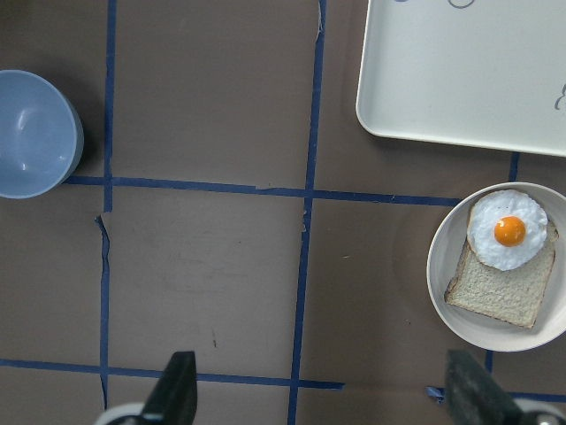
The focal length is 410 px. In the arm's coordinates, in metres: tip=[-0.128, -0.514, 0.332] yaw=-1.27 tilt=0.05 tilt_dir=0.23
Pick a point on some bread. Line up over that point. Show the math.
Bread: at (508, 296)
Going straight down, the gripper lands at: (297, 245)
Gap right in the picture ~ 0.246 m
Gap up in the picture ~ -0.065 m
Picture right, in the arm's axes = (cos(yaw), sin(yaw)) = (cos(-1.27), sin(-1.27)) = (0.296, -0.955)
Picture up, in the arm's axes = (-sin(yaw), cos(yaw)) = (0.955, 0.296)
Move = gap right * picture right + gap up * picture up = 0.246 * (0.296, -0.955) + (-0.065) * (0.955, 0.296) = (0.011, -0.254) m
Target = tip + move = (-0.128, -0.514) + (0.011, -0.254) = (-0.117, -0.768) m
Length of the move = sqrt(0.011**2 + (-0.254)**2) = 0.254 m
Lined up before moving (within 0.02 m)? 0.254 >= 0.02, so no
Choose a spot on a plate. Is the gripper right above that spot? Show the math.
Plate: at (486, 332)
Going straight down, the gripper lands at: (297, 245)
Gap right in the picture ~ 0.224 m
Gap up in the picture ~ -0.109 m
Picture right, in the arm's axes = (cos(yaw), sin(yaw)) = (cos(-1.27), sin(-1.27)) = (0.296, -0.955)
Picture up, in the arm's axes = (-sin(yaw), cos(yaw)) = (0.955, 0.296)
Move = gap right * picture right + gap up * picture up = 0.224 * (0.296, -0.955) + (-0.109) * (0.955, 0.296) = (-0.038, -0.246) m
Target = tip + move = (-0.128, -0.514) + (-0.038, -0.246) = (-0.166, -0.760) m
Length of the move = sqrt((-0.038)**2 + (-0.246)**2) = 0.249 m
Lined up (within 0.02 m)? 0.249 >= 0.02, so no
